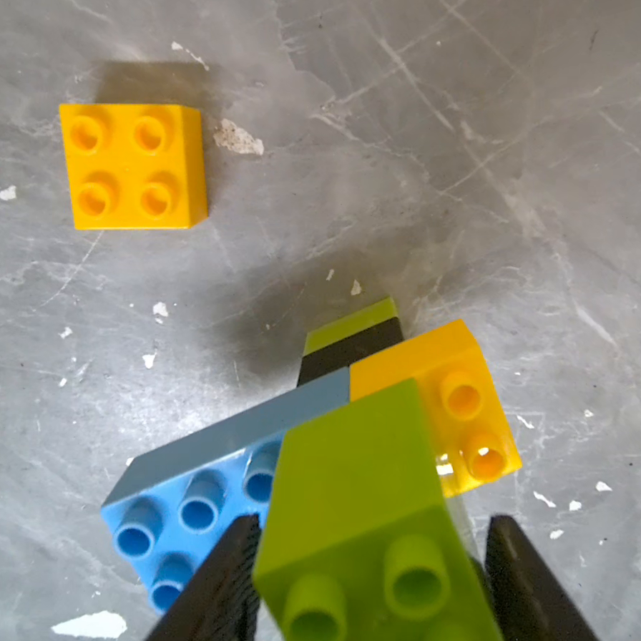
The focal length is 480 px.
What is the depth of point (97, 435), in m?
0.17
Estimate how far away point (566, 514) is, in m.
0.19
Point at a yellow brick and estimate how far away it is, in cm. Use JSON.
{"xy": [132, 147], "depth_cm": 13.0}
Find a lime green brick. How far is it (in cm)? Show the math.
Location: (366, 576)
Edge pixels: (261, 595), (455, 530)
Apparent span = √((455 - 261)² + (595 - 530)²) = 205 px
True span ≈ 3.0 cm
Depth = focal length × true span / apparent span = 480 × 3.0 / 205 = 7.0 cm
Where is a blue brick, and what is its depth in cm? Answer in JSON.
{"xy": [194, 483], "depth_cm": 11.4}
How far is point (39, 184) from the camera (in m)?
0.15
